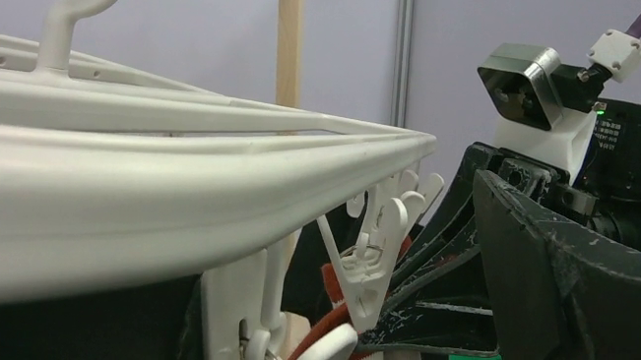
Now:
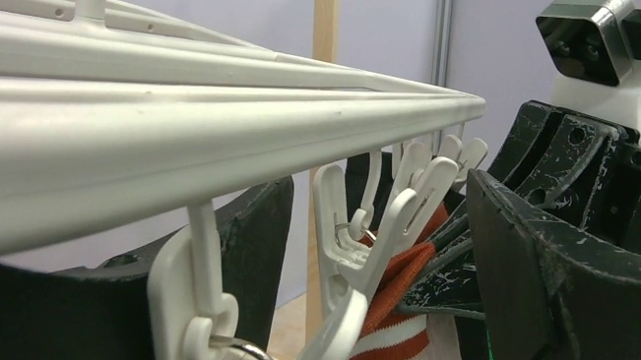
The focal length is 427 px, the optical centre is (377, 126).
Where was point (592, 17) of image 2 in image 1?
[524, 71]
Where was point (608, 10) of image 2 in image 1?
[537, 65]
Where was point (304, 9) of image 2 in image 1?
[266, 39]
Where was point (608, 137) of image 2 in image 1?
[541, 179]
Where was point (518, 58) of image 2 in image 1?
[473, 86]
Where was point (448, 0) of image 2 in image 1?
[406, 30]
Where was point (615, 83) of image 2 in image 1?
[548, 127]
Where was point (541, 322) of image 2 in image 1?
on the gripper
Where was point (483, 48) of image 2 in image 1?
[440, 76]
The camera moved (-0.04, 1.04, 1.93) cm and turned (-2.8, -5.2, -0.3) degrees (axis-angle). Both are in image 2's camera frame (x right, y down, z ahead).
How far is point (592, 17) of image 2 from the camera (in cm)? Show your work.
In image 1: (524, 71)
Lens distortion: small
Corrected for the turn = (524, 71) rotated by (2.8, 5.2, 0.3) degrees = (571, 48)
Parallax in y = 48 - 17 = 31 px
Pixels from centre = 48 - 126 = -78 px
Depth = (focal length · move down - pixels from centre · move ahead) / parallax = (427 · 1.04 - (-78) · 1.93) / 31 = (444.08 - (-150.54)) / 31 = 594.62 / 31 = 19.2 cm
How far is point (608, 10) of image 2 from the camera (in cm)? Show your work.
In image 1: (537, 65)
Lens distortion: small
Corrected for the turn = (537, 65) rotated by (2.8, 5.2, 0.3) degrees = (585, 42)
Parallax in y = 42 - 10 = 32 px
Pixels from centre = 42 - 126 = -84 px
Depth = (focal length · move down - pixels from centre · move ahead) / parallax = (427 · 1.04 - (-84) · 1.93) / 32 = (444.08 - (-162.12)) / 32 = 606.2 / 32 = 18.9 cm
